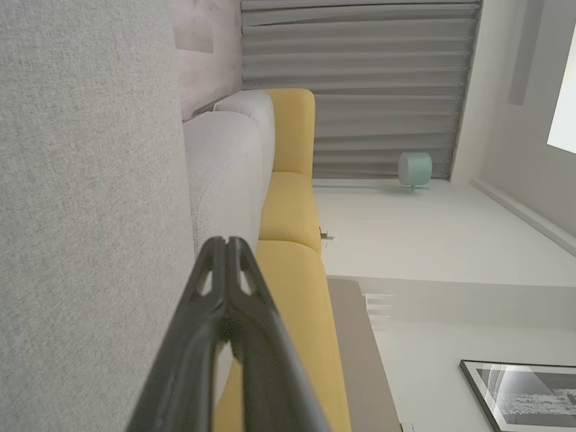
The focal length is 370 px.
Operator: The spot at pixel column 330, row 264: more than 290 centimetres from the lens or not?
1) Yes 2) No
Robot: 2) No
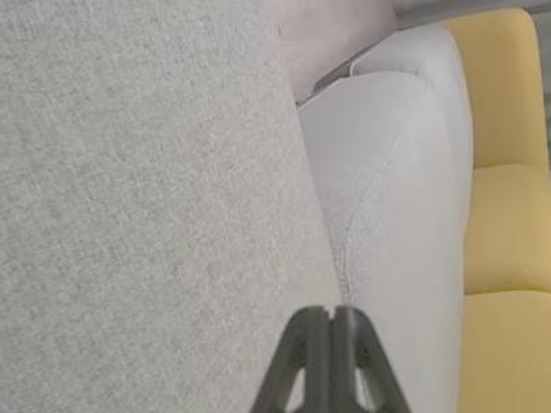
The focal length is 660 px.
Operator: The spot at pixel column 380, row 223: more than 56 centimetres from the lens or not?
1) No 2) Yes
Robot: 2) Yes
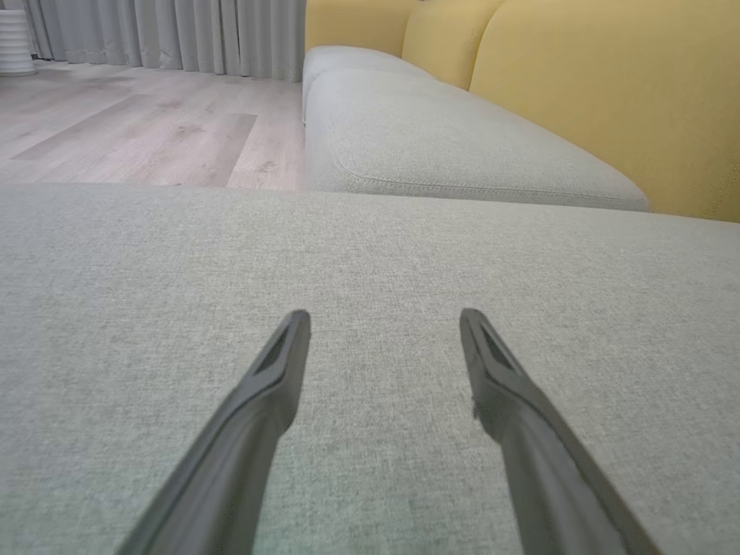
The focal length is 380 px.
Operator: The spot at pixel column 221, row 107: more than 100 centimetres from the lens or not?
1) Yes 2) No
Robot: 1) Yes
